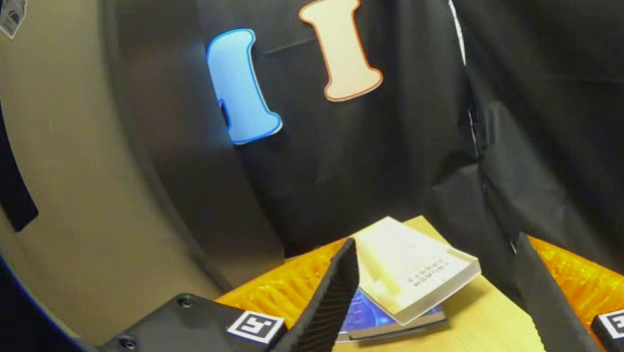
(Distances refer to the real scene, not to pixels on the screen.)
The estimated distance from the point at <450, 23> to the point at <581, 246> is 74.7 centimetres.
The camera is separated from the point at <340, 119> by 81.4 centimetres.
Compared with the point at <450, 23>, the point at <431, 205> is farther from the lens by 22.1 centimetres.
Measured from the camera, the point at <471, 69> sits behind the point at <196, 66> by 20.6 centimetres.
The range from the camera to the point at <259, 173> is 77.9 centimetres.
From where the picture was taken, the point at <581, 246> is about 55.1 centimetres away.
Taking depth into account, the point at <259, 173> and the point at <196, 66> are 34.7 centimetres apart.
